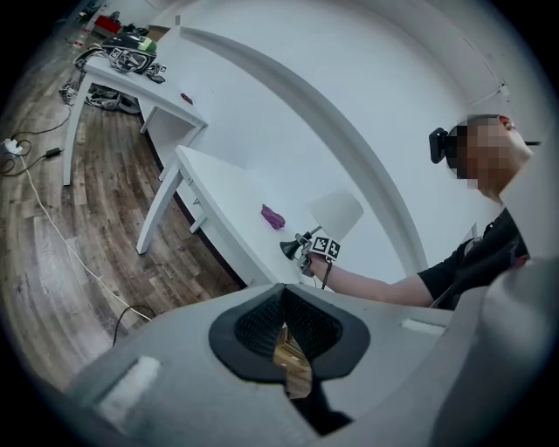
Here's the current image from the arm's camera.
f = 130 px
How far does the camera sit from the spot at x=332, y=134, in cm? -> 78.5 cm
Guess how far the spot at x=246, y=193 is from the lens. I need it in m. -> 0.640 m
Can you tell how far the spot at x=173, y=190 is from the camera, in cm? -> 45.8 cm
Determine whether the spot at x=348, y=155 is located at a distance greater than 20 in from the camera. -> Yes
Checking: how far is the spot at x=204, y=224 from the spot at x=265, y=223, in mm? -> 751 mm
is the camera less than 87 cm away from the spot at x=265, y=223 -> Yes
